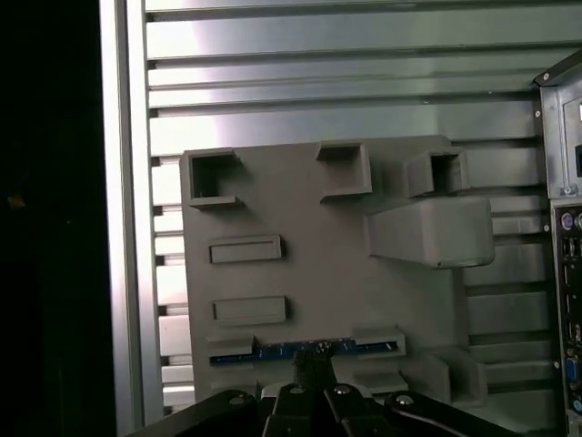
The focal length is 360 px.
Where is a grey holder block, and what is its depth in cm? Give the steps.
Location: (446, 232)
Opposite edges: (427, 200), (432, 268)
Apparent size = √((432 − 427)² + (268 − 200)²) = 68 px
Real size ≈ 2.8 cm
Distance = focal length × real size / apparent size = 360 × 2.8 / 68 = 14.8 cm
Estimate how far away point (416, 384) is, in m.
0.28
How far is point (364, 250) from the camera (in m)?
0.28
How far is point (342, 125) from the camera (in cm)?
29.2
